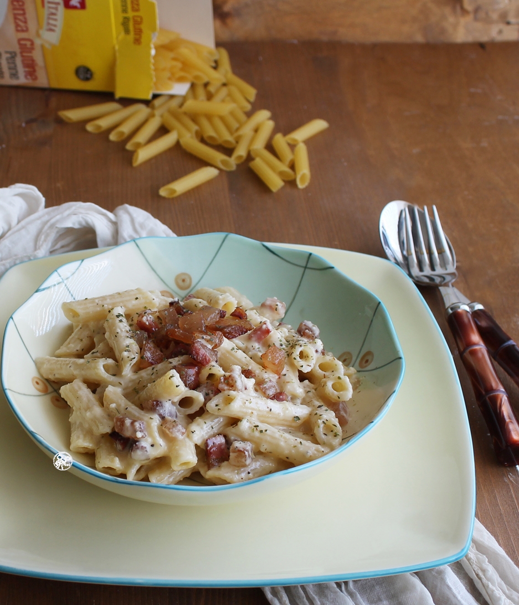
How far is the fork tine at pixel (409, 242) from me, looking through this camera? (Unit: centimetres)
57.3 cm.
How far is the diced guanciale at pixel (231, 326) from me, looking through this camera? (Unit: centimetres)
45.5 cm.
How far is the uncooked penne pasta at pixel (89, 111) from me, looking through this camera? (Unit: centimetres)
68.4 cm.
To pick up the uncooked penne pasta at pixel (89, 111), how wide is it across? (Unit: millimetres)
11 mm.
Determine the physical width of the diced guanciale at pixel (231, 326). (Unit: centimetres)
1.1 cm.
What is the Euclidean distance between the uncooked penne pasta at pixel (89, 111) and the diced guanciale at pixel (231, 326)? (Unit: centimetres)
29.8 cm.
